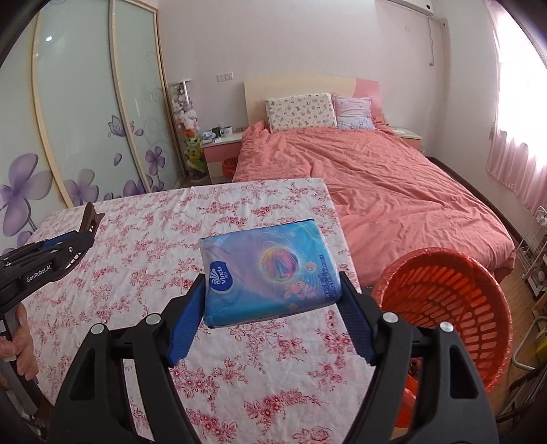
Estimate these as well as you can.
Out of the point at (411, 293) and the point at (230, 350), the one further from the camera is the point at (411, 293).
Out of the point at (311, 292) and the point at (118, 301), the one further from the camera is the point at (118, 301).
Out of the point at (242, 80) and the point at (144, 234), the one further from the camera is the point at (242, 80).
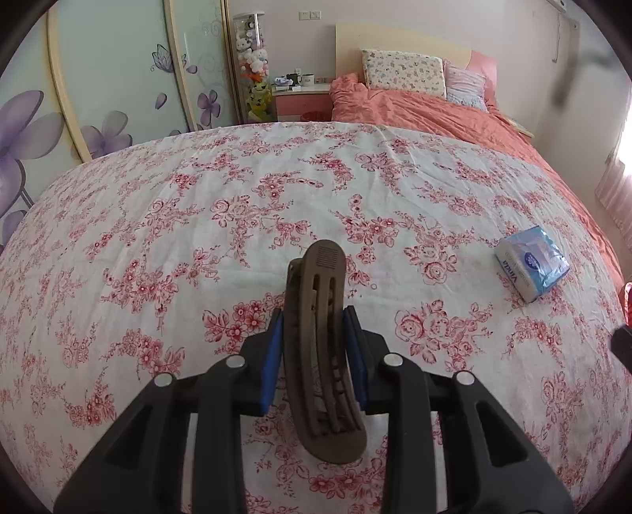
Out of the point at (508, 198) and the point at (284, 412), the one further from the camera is the point at (508, 198).
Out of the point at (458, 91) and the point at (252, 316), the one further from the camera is the point at (458, 91).
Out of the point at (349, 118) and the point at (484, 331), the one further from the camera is the point at (349, 118).
